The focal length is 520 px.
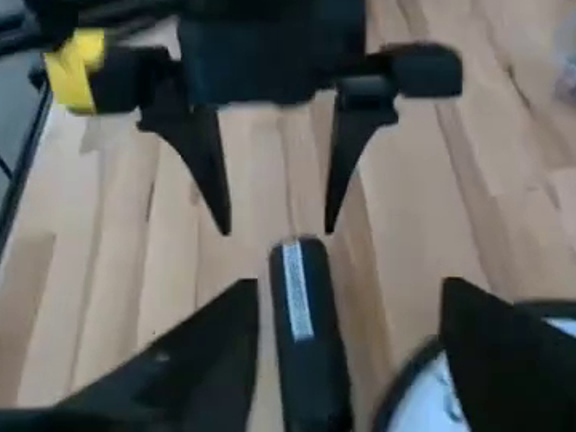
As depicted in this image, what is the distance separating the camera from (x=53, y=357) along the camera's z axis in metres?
0.38

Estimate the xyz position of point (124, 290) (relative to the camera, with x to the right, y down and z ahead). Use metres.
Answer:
(-0.126, 0.057, 0.404)

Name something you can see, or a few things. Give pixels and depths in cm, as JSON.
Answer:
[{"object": "remote", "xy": [306, 340], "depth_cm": 31.7}]

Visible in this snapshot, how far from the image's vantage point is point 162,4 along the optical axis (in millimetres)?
620

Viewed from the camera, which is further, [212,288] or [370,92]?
[212,288]

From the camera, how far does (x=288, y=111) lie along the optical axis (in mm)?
477

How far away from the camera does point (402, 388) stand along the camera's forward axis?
0.28 meters

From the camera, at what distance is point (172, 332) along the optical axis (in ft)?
0.26

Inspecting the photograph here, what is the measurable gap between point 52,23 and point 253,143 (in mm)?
341

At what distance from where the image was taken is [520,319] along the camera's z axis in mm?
83

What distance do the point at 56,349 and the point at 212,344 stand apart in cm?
36.0

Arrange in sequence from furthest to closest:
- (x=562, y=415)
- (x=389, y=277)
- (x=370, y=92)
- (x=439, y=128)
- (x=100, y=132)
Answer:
(x=100, y=132) > (x=439, y=128) > (x=389, y=277) > (x=370, y=92) > (x=562, y=415)

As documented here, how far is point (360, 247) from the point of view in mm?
372

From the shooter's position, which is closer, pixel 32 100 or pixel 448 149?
pixel 448 149

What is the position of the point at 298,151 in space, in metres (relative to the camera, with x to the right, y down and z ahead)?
(0.009, -0.055, 0.444)

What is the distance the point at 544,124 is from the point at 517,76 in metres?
0.06

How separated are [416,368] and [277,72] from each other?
6.71 inches

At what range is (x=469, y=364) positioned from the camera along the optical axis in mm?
90
